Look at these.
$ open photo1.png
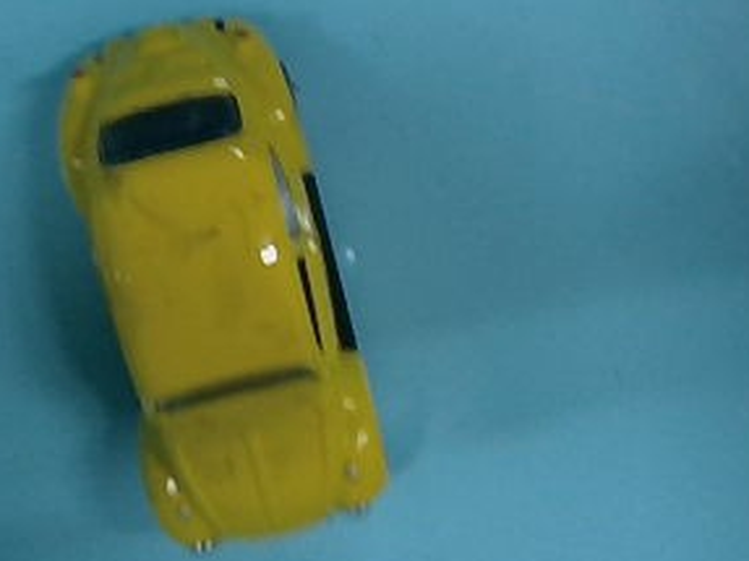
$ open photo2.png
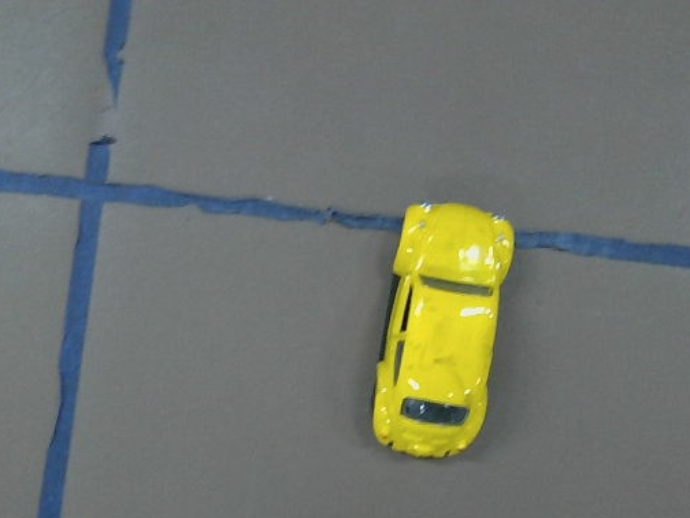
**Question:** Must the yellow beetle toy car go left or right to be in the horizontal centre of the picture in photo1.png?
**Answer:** Right

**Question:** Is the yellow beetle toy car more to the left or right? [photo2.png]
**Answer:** Right

